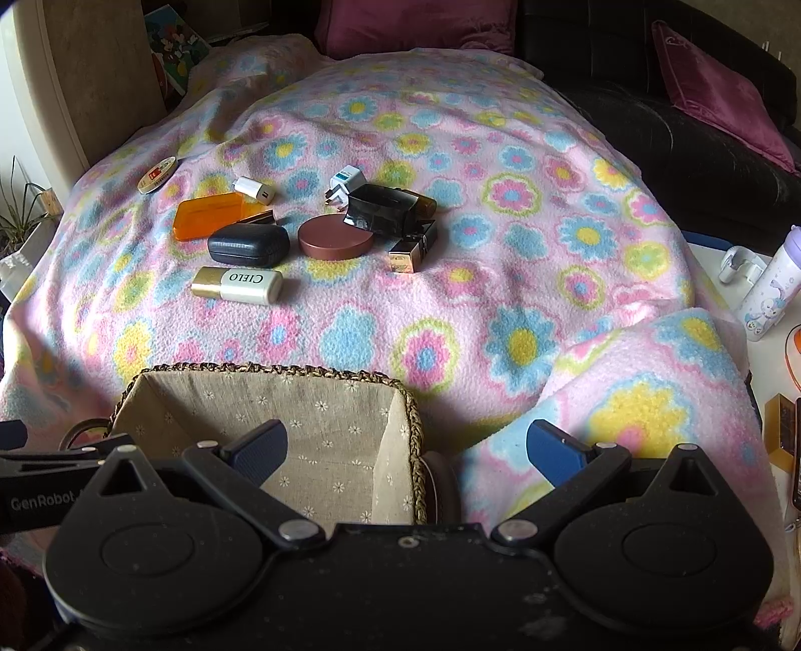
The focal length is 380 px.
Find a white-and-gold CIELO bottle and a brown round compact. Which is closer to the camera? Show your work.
White-and-gold CIELO bottle: pixel (237, 286), depth ~ 28.0 cm
Brown round compact: pixel (337, 237), depth ~ 33.5 cm
Depths: 28.0 < 33.5
Answer: white-and-gold CIELO bottle
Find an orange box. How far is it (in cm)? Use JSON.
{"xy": [211, 216], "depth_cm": 36.5}
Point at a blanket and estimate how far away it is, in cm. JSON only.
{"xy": [501, 311], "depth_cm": 28.0}
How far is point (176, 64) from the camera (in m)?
0.650
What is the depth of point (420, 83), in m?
0.617
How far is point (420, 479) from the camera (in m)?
0.202
